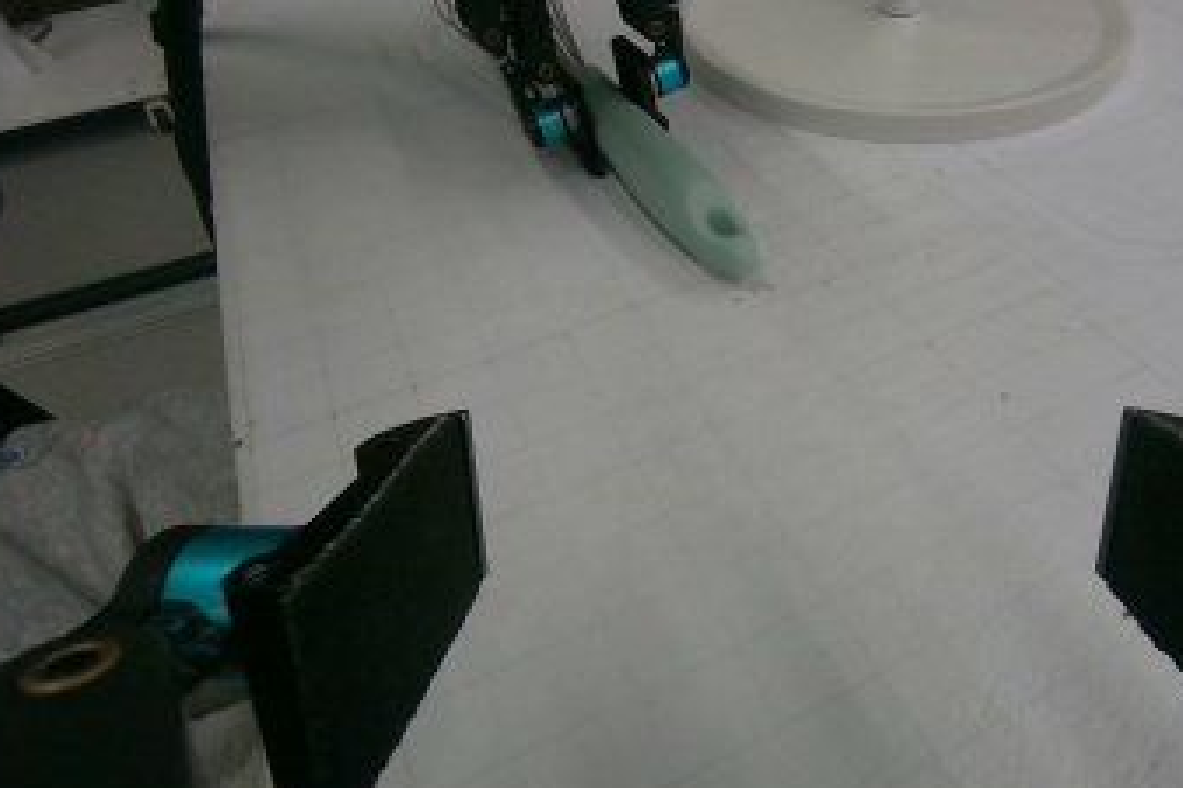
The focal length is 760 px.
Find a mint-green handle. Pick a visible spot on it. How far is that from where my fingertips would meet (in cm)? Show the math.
Where the fingertips would meet: at (769, 463), depth ≈ 11.2 cm
Mint-green handle: at (687, 201), depth ≈ 25.0 cm
Forward = object depth − fingertip depth = 25.0 − 11.2 = 13.8 cm
Right of the fingertips ≈ -1.6 cm
Down from the fingertips ≈ -7.8 cm
Distance = √(forward² + right² + down²) = √(13.8² + (-1.6)² + (-7.8)²) = 15.9 cm
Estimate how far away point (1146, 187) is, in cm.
27.4
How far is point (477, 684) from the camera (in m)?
0.164
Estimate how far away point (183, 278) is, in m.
1.136
